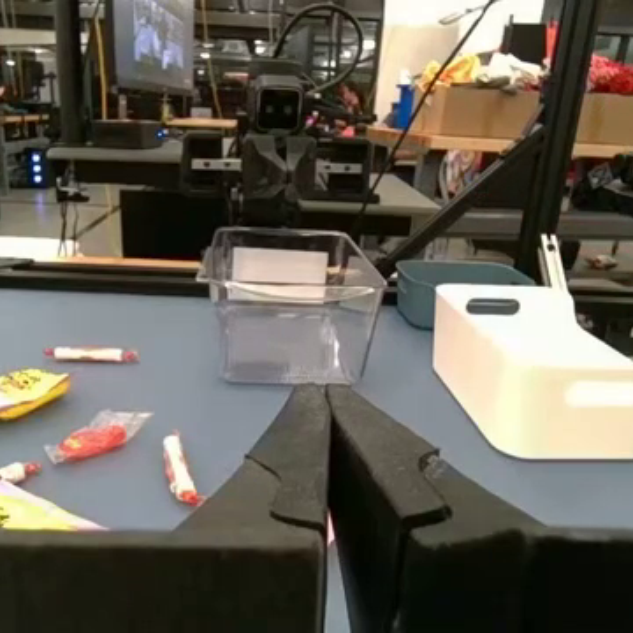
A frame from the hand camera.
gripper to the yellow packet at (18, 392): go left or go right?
Left.

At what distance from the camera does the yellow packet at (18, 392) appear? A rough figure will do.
Roughly 0.45 metres.

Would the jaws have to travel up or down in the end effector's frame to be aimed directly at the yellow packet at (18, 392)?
Down.

